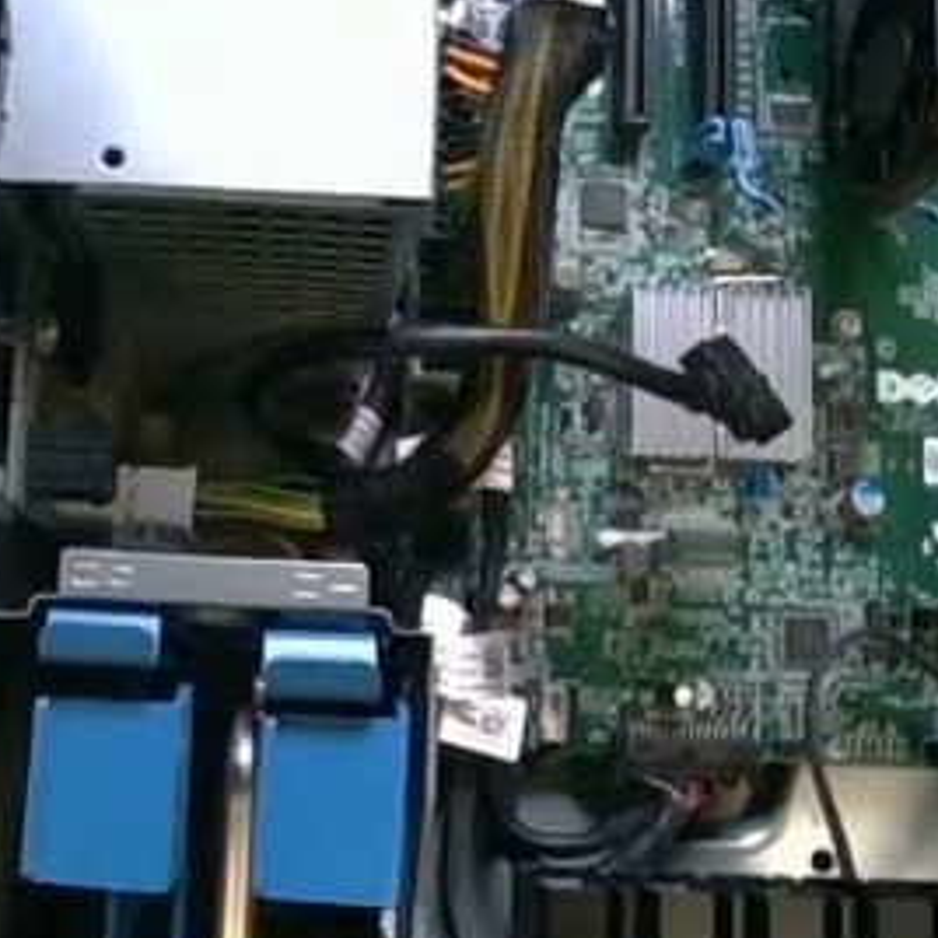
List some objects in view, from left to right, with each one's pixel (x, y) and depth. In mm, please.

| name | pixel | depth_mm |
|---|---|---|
| black power connector | [729, 386] | 276 |
| silver heatsink | [771, 323] | 329 |

